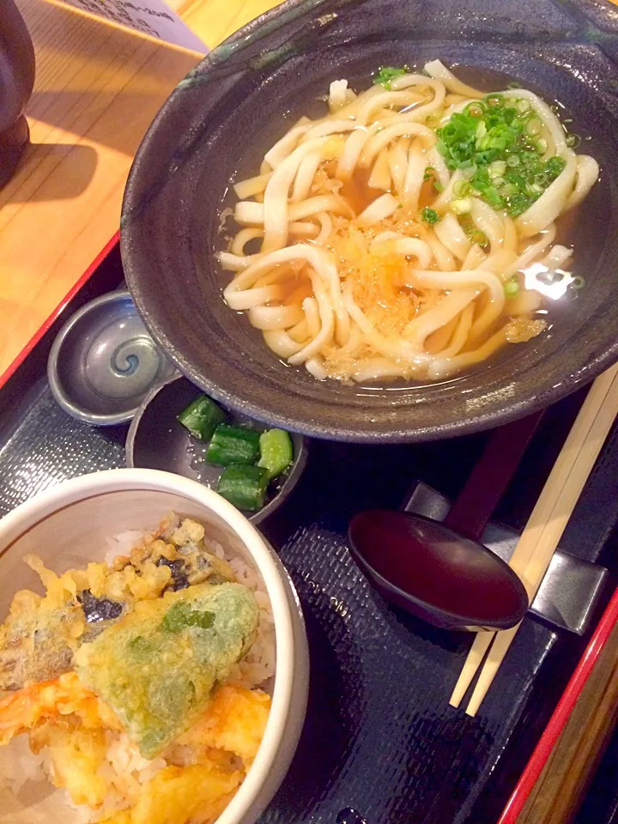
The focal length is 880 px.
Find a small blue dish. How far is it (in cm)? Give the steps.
Position in the image: (106, 361)
Opposite edges: (90, 421), (123, 289)
Apparent size = sqrt((123 - 90)**2 + (421 - 289)**2) = 136 px
True size ~ 6.8 cm
Depth = focal length * true size / apparent size = 880 * 6.8 / 136 = 44.0 cm
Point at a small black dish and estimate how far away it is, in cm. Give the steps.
Position in the image: (190, 451)
Opposite edges: (135, 417), (294, 486)
Apparent size = sqrt((294 - 135)**2 + (486 - 417)**2) = 173 px
True size ~ 8.2 cm
Depth = focal length * true size / apparent size = 880 * 8.2 / 173 = 41.7 cm
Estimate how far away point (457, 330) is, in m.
0.397
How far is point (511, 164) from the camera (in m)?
0.415
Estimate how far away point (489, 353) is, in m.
0.382
